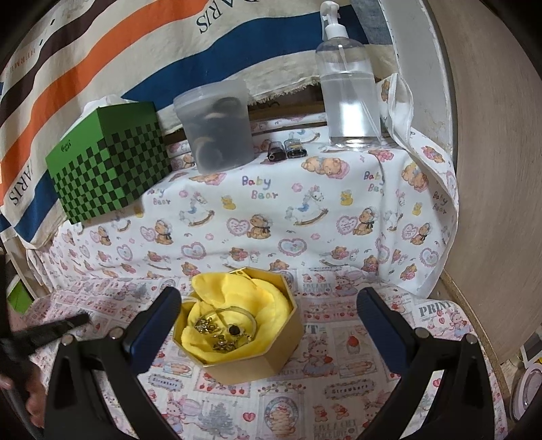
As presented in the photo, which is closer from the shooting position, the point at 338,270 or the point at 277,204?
the point at 277,204

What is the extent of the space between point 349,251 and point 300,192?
10.4 cm

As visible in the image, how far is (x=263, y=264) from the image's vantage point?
0.276m

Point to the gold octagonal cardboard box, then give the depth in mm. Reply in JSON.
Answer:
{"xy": [252, 364], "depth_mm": 131}

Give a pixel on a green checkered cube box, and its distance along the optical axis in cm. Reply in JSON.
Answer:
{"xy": [108, 162], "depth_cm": 17.9}

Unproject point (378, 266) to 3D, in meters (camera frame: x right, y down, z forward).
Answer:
(0.142, 0.050, 0.241)

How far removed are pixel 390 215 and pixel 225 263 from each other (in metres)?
0.217

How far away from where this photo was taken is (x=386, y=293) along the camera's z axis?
0.205m

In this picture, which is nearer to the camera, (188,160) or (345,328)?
(345,328)

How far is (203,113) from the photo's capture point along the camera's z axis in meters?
0.194

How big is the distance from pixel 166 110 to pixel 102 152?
0.443 ft

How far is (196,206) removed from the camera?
23.6cm

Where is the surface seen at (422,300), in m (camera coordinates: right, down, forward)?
(0.175, 0.082, 0.180)

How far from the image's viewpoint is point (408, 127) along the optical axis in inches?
6.79

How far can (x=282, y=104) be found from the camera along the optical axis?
33.5cm

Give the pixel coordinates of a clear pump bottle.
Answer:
(349, 84)

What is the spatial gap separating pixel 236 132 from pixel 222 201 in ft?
0.268

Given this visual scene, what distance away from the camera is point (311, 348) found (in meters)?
0.165

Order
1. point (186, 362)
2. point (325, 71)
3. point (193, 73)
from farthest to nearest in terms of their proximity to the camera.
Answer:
point (193, 73), point (325, 71), point (186, 362)

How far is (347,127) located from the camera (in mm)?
222
